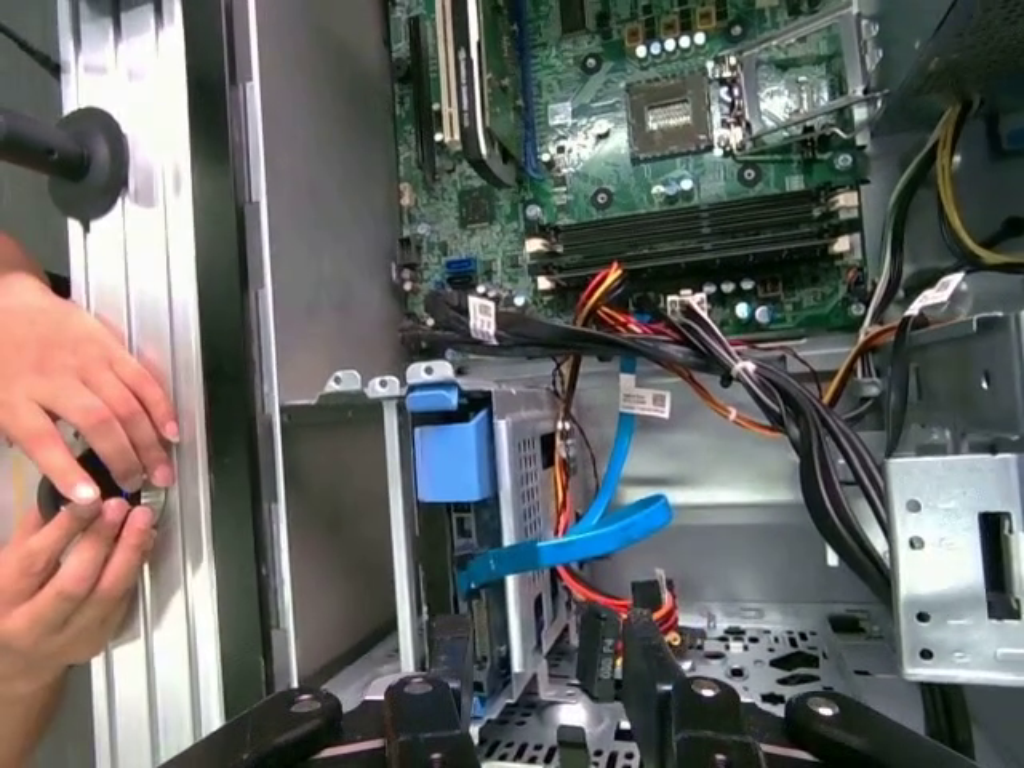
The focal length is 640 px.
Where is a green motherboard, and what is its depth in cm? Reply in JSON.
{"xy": [666, 140], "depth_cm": 32.9}
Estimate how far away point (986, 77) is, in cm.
25.9
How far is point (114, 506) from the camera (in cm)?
41.7
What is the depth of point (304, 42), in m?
0.290
